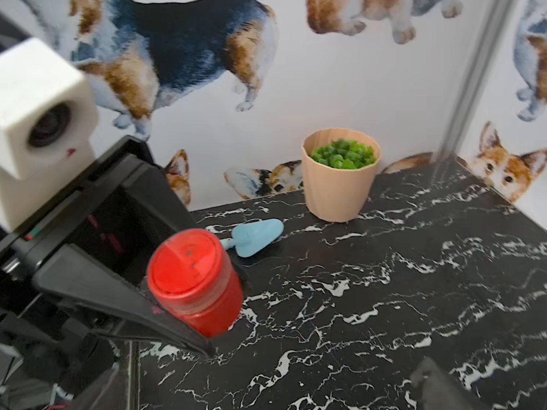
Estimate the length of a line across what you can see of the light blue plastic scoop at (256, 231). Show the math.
Physical size: about 8.3 cm
Edges: (234, 247), (275, 219)
Size in pixels = sqrt((275 - 234)^2 + (247 - 219)^2) = 50 px
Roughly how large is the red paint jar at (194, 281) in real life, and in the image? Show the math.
Physical size: about 4.5 cm
Edges: (168, 238), (224, 331)
Size in pixels = sqrt((224 - 168)^2 + (331 - 238)^2) = 109 px
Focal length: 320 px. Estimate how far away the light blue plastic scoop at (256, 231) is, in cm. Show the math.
Distance from the camera = focal length * physical size / size in pixels = 320 * 8.3 / 50 = 53.1 cm
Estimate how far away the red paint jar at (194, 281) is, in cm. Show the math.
Distance from the camera = focal length * physical size / size in pixels = 320 * 4.5 / 109 = 13.2 cm
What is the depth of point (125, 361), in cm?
40.3
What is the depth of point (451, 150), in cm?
75.6
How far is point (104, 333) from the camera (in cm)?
15.1
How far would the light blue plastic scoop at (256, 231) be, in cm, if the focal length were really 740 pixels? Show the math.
Distance from the camera = focal length * physical size / size in pixels = 740 * 8.3 / 50 = 122.8 cm
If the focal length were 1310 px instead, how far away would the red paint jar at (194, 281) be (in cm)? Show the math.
Distance from the camera = focal length * physical size / size in pixels = 1310 * 4.5 / 109 = 54.1 cm
